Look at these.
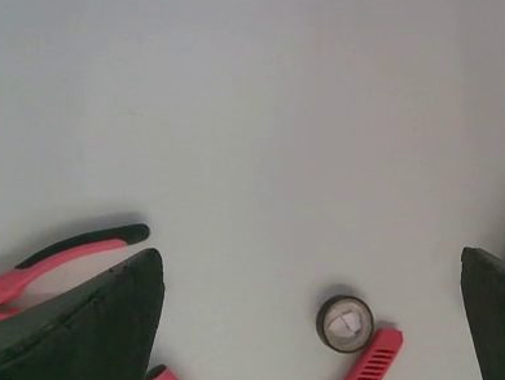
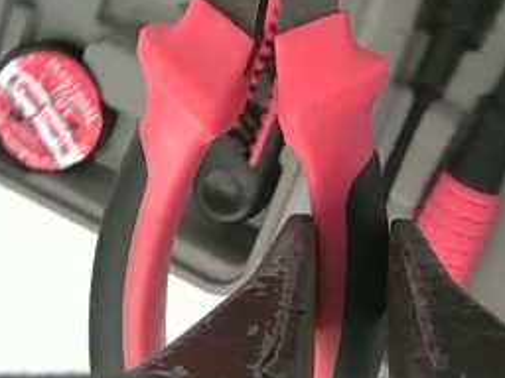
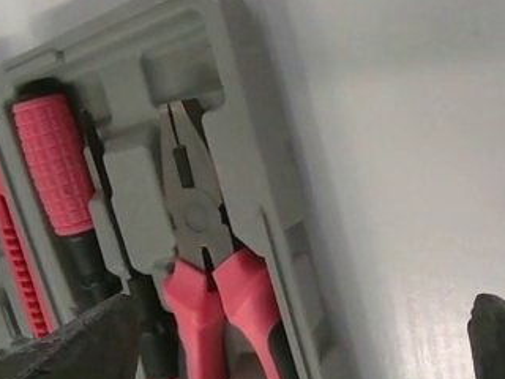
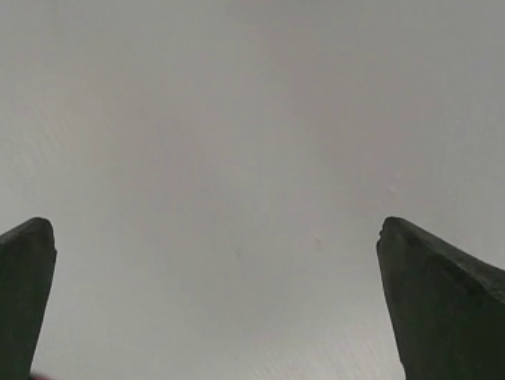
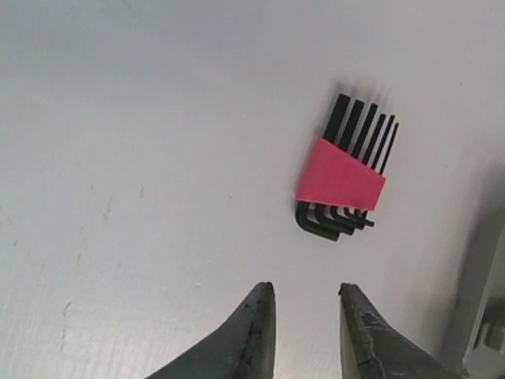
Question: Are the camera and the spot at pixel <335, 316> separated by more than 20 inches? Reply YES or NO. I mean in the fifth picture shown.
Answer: NO.

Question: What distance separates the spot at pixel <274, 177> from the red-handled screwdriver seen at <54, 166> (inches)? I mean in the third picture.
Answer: The distance of the spot at pixel <274, 177> from the red-handled screwdriver seen at <54, 166> is about 3.9 inches.

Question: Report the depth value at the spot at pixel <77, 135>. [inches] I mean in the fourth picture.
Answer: Seen from the camera, the spot at pixel <77, 135> lies at a depth of 13.3 inches.

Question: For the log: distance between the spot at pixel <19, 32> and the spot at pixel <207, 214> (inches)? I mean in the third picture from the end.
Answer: The actual distance between the spot at pixel <19, 32> and the spot at pixel <207, 214> is close to 5.0 inches.

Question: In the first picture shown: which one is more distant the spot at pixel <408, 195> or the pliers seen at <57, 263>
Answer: As for the spot at pixel <408, 195> and the pliers seen at <57, 263>, the farther away is the spot at pixel <408, 195>.

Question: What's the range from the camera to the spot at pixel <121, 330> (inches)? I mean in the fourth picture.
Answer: From the lens, the spot at pixel <121, 330> is about 14.4 inches away.

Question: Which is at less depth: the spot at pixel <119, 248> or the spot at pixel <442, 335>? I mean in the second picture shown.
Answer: Between the spot at pixel <119, 248> and the spot at pixel <442, 335>, the lens is nearest to the spot at pixel <442, 335>.

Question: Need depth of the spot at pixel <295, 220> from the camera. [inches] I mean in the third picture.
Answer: The camera's distance to the spot at pixel <295, 220> comes out to 7.6 inches.

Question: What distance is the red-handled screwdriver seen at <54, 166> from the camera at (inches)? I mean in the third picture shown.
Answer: The z-distance from the camera to the red-handled screwdriver seen at <54, 166> is 9.5 inches.

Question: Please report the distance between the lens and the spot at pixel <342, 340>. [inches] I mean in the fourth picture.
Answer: Seen from the camera, the spot at pixel <342, 340> lies at a depth of 12.6 inches.

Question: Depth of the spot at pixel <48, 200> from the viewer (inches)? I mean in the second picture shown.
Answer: The spot at pixel <48, 200> appears at a camera distance of 11.0 inches.

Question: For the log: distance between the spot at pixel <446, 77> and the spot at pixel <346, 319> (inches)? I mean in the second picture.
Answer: A string stretched from the spot at pixel <446, 77> to the spot at pixel <346, 319> would measure 4.0 inches.

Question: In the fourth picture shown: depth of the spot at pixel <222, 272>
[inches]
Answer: Looking through the camera, the spot at pixel <222, 272> is about 13.0 inches away.

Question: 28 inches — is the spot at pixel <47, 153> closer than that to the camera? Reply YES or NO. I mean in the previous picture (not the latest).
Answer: YES.

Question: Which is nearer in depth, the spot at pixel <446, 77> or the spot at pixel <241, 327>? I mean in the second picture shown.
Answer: For the spot at pixel <446, 77> versus the spot at pixel <241, 327>, closer to the camera is the spot at pixel <241, 327>.

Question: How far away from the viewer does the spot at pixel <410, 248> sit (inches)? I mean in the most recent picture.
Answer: The spot at pixel <410, 248> appears at a camera distance of 10.0 inches.

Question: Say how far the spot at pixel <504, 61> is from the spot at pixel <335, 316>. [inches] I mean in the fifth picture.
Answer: Between the spot at pixel <504, 61> and the spot at pixel <335, 316>, the distance is 5.9 inches.

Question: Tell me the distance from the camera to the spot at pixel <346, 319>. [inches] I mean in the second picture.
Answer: The z-distance from the camera to the spot at pixel <346, 319> is 5.6 inches.

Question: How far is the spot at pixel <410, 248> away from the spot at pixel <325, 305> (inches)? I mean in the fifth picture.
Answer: distance from the spot at pixel <410, 248> to the spot at pixel <325, 305> is roughly 2.0 inches

